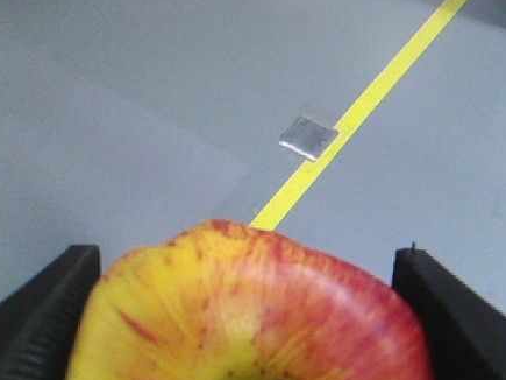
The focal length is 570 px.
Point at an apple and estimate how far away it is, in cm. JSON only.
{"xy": [232, 332], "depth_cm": 9.5}
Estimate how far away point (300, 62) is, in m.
1.653
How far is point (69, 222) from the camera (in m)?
1.395
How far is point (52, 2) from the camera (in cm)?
205.6
